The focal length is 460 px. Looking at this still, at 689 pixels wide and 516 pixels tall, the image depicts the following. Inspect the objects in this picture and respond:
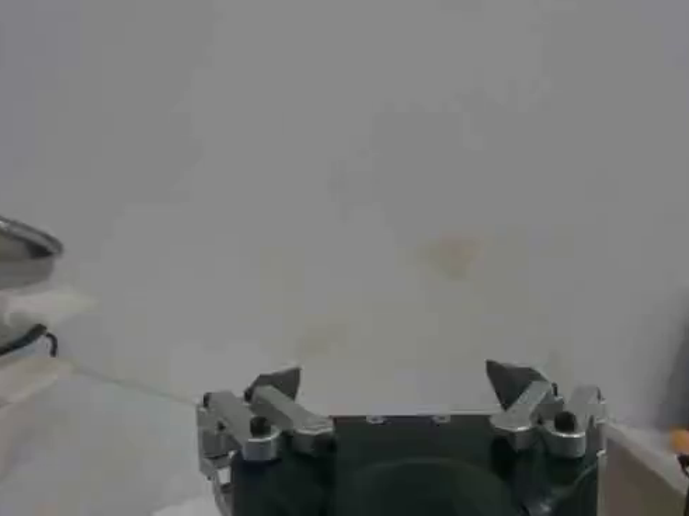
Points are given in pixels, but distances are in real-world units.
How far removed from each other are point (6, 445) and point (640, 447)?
2.305 ft

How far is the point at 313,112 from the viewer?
2.169 feet

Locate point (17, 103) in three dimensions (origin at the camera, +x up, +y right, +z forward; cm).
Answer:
(21.4, -45.2, 66.2)

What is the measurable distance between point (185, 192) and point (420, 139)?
0.346m

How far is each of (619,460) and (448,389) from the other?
262mm

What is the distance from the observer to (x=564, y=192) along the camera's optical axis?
667 millimetres

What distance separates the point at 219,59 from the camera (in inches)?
25.90

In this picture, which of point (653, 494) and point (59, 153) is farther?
point (59, 153)

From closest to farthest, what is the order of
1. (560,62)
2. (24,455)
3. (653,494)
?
(24,455) → (653,494) → (560,62)

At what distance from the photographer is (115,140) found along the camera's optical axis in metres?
0.667

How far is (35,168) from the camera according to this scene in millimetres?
668

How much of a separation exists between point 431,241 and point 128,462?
0.471 m

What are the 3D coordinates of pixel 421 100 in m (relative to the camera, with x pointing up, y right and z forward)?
(0.228, 0.112, 0.658)

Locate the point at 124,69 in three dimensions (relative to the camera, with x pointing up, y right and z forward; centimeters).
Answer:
(26.3, -30.7, 66.0)

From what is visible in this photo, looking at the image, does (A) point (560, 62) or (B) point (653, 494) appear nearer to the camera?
(B) point (653, 494)

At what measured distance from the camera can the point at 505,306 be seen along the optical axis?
0.681 meters

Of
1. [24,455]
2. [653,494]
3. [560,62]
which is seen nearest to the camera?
[24,455]

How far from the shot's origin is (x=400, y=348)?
27.03 inches

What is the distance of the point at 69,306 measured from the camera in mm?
375

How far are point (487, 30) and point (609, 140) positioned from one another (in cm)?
24.5

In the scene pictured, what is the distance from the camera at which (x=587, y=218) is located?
2.196 ft

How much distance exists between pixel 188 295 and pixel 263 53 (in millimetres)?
360
